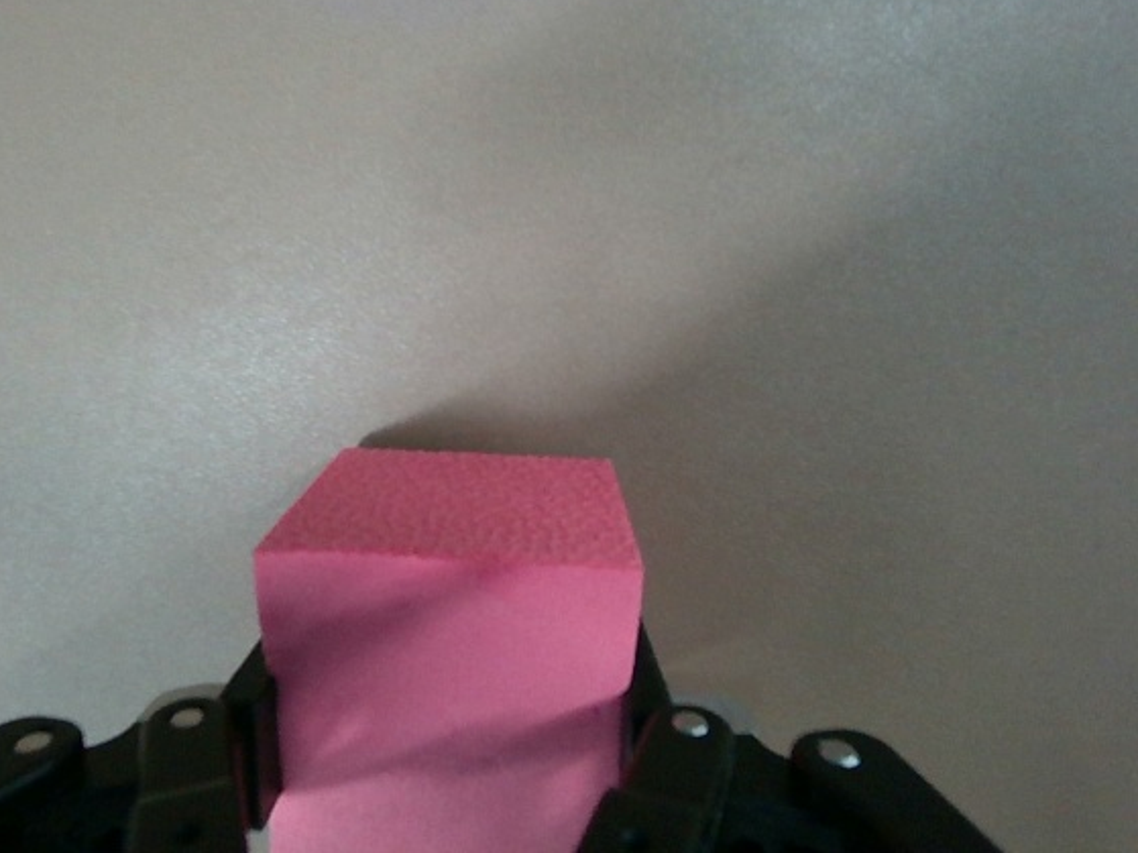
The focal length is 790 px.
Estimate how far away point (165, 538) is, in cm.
19.1
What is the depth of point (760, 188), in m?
0.168
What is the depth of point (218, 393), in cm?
18.4
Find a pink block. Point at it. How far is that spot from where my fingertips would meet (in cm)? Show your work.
Where the fingertips would meet: at (459, 671), depth ≈ 16.4 cm
Pink block: at (450, 597), depth ≈ 12.1 cm
Forward = object depth − fingertip depth = 12.1 − 16.4 = -4.3 cm
Right of the fingertips ≈ 0.1 cm
Down from the fingertips ≈ -2.8 cm
Total distance = √(forward² + right² + down²) = √((-4.3)² + 0.1² + (-2.8)²) = 5.1 cm
